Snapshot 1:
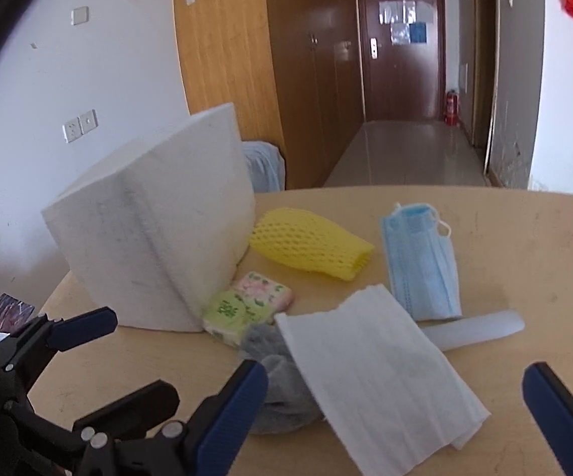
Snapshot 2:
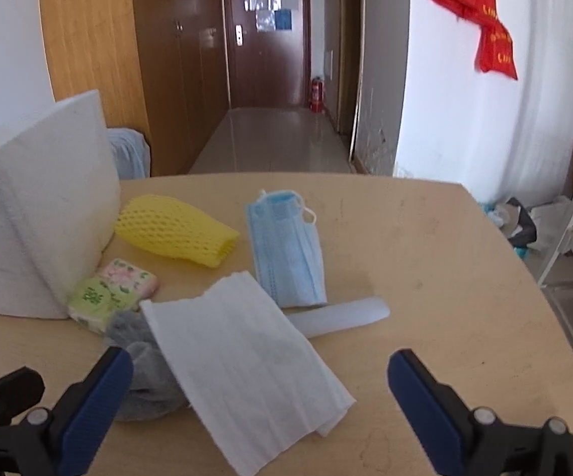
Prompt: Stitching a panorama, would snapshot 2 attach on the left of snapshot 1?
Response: no

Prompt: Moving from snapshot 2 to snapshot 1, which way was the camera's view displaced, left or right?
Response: left

